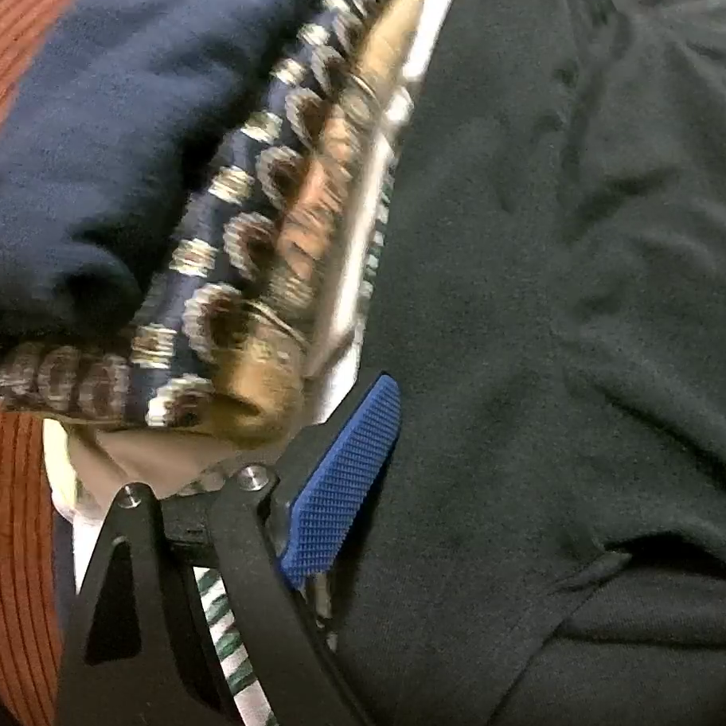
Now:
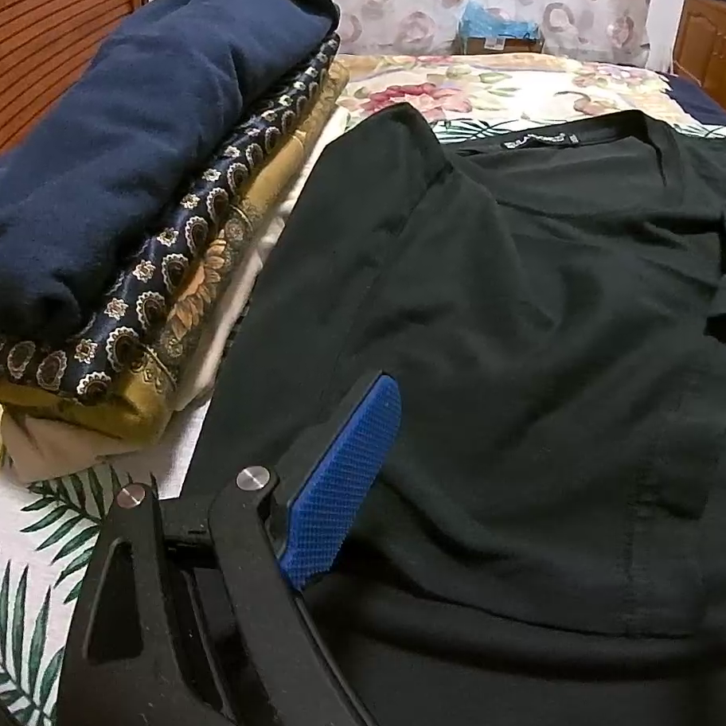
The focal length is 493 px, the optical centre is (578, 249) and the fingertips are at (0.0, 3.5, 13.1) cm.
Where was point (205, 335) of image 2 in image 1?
[337, 259]
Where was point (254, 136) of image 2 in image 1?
out of view
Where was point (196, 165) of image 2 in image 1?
[288, 21]
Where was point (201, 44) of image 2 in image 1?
out of view
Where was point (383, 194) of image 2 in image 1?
[550, 36]
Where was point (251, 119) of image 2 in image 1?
out of view
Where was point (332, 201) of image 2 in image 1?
[485, 51]
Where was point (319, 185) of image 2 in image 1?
[463, 34]
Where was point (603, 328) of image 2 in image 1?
out of view
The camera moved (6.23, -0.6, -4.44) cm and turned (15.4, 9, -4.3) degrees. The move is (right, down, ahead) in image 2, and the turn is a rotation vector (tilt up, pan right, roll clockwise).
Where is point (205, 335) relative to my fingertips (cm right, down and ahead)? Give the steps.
Match in image 1: (337, 259)
Lens distortion: too large to triangulate
Depth ≈ 15.1 cm
Right of the camera ≈ -14.7 cm
Down from the camera ≈ 3.4 cm
From the fingertips = (right, down, depth) − fingertips = (-14.7, 3.4, 15.1) − (0.0, 3.5, 13.1) = (-14.7, -0.1, 2.0) cm
Between the fingers? no
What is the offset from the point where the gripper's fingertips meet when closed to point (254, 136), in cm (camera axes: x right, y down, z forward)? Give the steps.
Match in image 1: out of view, so can't triangulate
Depth ≈ 19.3 cm
Right of the camera ≈ -15.4 cm
Down from the camera ≈ -5.4 cm
From the fingertips = (right, down, depth) − fingertips = (-15.4, -5.4, 19.3) − (0.0, 3.5, 13.1) = (-15.4, -8.9, 6.2) cm
Between the fingers? no
